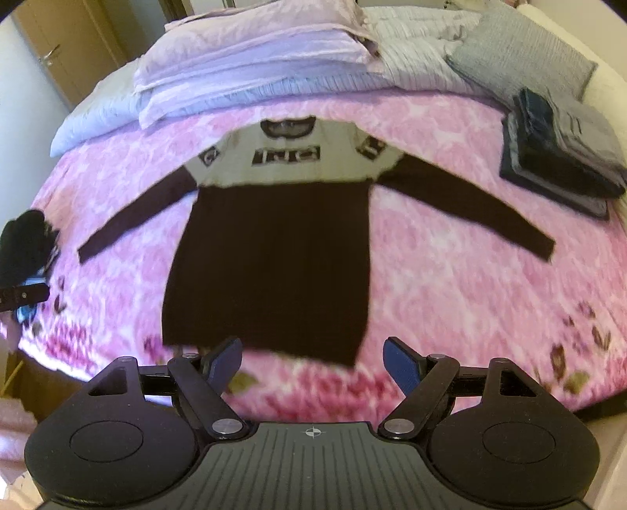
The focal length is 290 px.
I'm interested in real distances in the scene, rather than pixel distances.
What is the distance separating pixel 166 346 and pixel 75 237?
0.52 m

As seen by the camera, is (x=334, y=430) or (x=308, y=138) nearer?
(x=334, y=430)

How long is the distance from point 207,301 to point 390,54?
759 mm

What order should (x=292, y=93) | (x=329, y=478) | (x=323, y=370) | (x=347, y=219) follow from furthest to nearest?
(x=292, y=93) > (x=347, y=219) > (x=323, y=370) > (x=329, y=478)

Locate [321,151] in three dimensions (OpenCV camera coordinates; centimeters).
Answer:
(4.4, -23.6, 59.7)

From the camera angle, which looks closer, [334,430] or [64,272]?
[334,430]

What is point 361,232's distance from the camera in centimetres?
48.7

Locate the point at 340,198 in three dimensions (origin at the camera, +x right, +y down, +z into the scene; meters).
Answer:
(0.073, -0.113, 0.529)

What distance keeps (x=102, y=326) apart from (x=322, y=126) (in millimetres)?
686

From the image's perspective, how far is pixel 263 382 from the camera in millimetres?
396

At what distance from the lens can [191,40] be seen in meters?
0.58

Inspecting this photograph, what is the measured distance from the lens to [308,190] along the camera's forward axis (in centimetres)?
55.0

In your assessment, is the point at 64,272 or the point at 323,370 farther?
the point at 64,272

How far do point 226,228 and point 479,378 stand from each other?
0.52m

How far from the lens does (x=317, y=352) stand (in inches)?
15.91

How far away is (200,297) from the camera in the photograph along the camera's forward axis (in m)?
0.48

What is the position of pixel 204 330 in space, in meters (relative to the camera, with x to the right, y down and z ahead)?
(-0.166, 0.125, 0.447)

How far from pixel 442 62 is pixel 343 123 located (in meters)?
0.36

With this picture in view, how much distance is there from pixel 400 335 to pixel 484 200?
1.056 feet

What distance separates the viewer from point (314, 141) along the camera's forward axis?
0.62 m

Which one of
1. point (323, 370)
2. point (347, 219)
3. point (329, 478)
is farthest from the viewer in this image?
point (347, 219)

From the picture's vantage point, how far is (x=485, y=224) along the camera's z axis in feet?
1.46

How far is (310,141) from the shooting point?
24.31 inches
